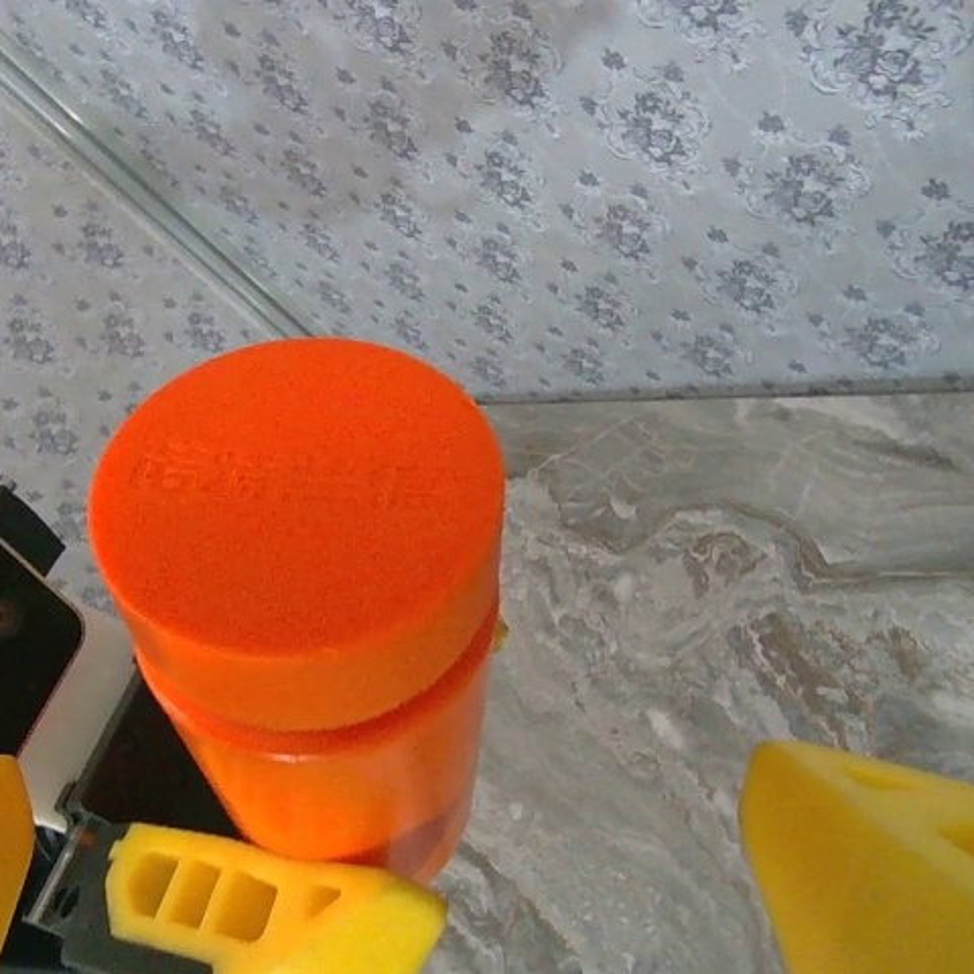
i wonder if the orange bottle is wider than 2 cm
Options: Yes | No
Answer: Yes
